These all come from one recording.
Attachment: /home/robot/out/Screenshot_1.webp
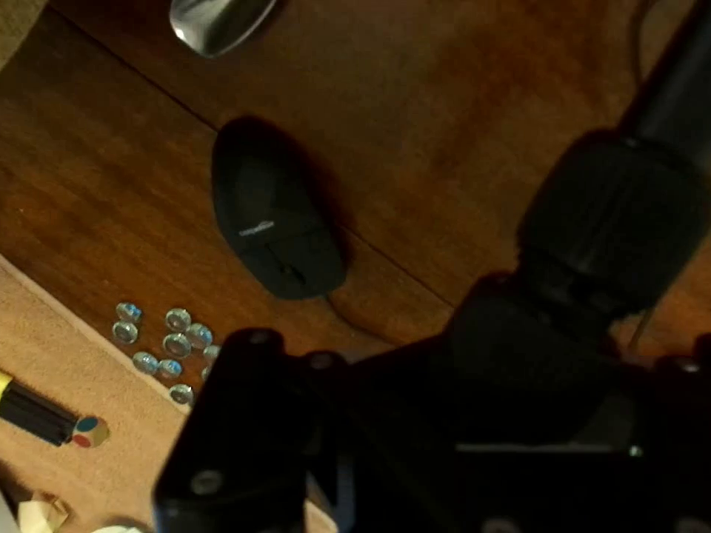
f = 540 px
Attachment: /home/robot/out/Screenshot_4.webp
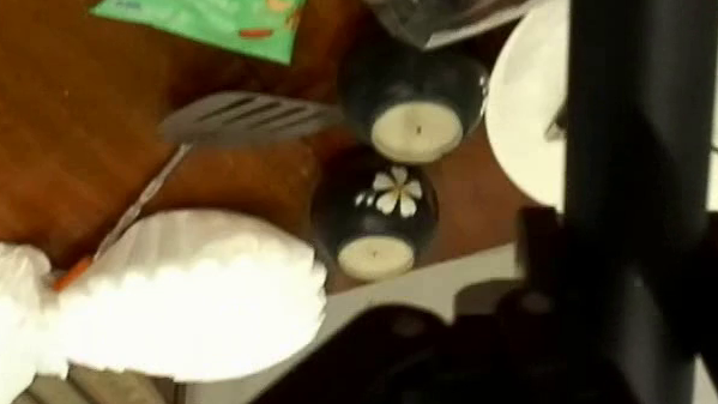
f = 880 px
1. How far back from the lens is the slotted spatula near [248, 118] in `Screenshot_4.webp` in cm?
About 42.0 cm
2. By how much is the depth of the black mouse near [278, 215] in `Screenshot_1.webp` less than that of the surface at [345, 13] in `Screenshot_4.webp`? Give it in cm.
12.0 cm
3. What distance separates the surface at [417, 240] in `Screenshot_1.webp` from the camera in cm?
About 30.1 cm
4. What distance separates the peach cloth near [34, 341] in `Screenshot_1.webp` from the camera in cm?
About 42.5 cm
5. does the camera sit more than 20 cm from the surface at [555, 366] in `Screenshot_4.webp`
No
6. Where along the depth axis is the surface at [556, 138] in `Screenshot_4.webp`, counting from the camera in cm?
About 43.4 cm
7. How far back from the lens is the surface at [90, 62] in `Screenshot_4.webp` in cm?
About 42.2 cm
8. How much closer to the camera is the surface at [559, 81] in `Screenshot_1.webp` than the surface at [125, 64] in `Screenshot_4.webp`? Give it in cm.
18.2 cm
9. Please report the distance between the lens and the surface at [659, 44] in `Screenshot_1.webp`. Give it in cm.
About 22.4 cm
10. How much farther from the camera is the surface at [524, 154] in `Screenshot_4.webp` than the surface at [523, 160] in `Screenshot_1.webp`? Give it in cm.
17.5 cm
